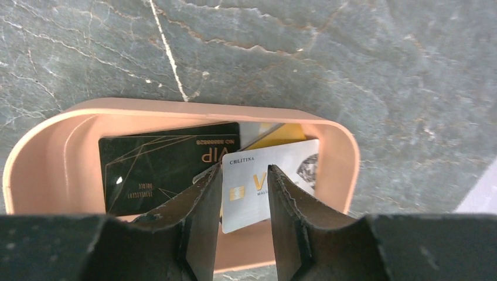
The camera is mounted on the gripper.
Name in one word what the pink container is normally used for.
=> Storage
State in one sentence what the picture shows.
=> A gripper is positioned over a pink container holding several flat, card-like items.
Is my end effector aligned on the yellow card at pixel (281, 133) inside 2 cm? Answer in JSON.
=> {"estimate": false}
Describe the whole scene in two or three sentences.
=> A pink container with rounded corners sits on a grey, marble-like surface with pale veins. Inside it are a dark card, a white flat item with a gold mark, and part of something yellow. Two black gripper fingers reach in from the bottom of the view.
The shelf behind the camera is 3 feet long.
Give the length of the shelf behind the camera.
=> 3 feet
